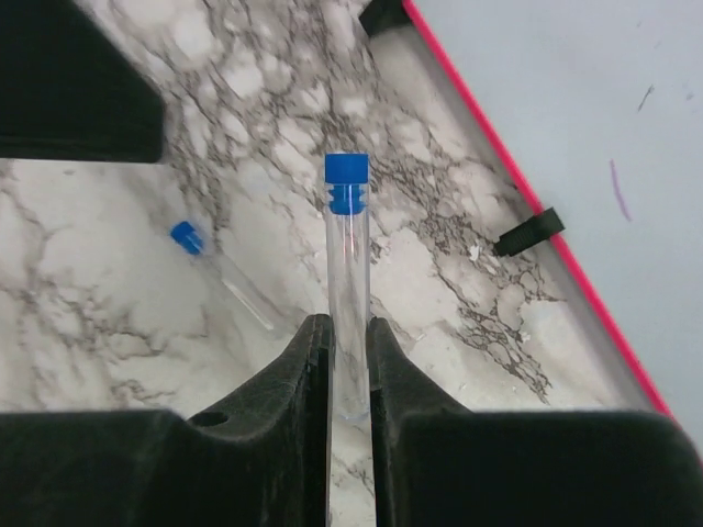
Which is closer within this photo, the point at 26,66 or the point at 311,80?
the point at 26,66

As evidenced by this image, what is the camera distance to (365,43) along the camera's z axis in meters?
0.292

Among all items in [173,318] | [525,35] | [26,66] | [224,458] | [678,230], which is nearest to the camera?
[224,458]

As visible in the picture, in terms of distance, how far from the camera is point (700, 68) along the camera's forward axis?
186 millimetres

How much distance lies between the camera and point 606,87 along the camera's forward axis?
210 millimetres

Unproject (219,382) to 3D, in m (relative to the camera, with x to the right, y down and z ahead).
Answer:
(-0.073, 0.066, 0.265)

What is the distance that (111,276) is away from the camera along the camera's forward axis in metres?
0.275

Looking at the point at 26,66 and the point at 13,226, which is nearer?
the point at 26,66

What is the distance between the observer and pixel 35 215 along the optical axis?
0.281m

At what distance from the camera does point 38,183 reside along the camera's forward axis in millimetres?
284

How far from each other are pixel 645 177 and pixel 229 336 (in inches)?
8.82

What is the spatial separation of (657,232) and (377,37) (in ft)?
0.633

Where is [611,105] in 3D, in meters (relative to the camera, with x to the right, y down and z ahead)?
(0.118, -0.071, 0.211)

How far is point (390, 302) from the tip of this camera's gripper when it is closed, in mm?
122

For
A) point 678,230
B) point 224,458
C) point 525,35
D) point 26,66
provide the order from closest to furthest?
point 224,458
point 26,66
point 678,230
point 525,35

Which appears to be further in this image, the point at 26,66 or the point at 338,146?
the point at 338,146

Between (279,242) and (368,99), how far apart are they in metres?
0.101

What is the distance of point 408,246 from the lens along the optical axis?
0.897 feet

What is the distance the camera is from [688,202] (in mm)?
199

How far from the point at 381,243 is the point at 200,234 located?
0.104 metres

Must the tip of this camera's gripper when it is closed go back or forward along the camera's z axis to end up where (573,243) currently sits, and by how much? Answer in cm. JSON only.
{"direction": "forward", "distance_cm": 8.6}

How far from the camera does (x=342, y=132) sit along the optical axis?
0.284 m

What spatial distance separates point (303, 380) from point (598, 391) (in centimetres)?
22.8

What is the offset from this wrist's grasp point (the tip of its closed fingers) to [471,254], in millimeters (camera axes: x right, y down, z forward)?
(69, -25, 123)

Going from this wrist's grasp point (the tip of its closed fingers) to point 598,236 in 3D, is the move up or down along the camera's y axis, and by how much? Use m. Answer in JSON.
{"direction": "up", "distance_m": 0.033}

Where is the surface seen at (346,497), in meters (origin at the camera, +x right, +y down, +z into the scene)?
(-0.003, 0.126, 0.255)

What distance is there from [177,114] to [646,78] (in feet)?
0.812
